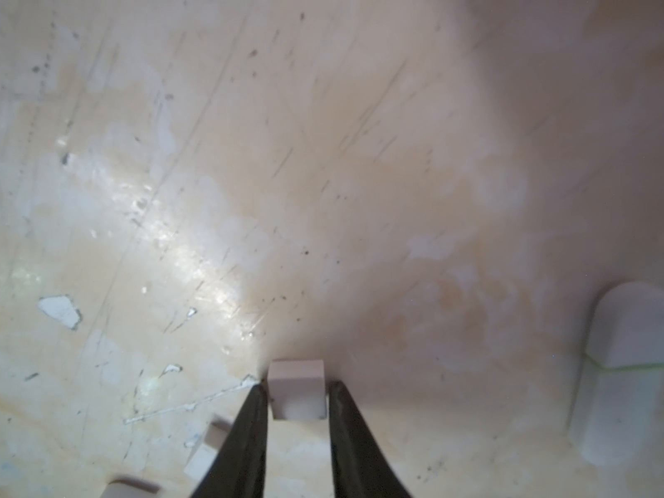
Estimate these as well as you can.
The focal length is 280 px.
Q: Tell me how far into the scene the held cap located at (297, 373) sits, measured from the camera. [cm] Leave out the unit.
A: 8.9
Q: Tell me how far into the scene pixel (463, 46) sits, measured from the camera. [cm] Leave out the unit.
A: 6.5
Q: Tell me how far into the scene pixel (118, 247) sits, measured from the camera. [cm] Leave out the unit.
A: 7.5
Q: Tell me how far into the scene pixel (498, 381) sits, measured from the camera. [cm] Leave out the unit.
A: 10.0
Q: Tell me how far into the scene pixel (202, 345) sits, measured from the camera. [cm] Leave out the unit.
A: 8.8
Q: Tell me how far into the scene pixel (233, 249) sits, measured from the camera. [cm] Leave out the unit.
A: 7.7
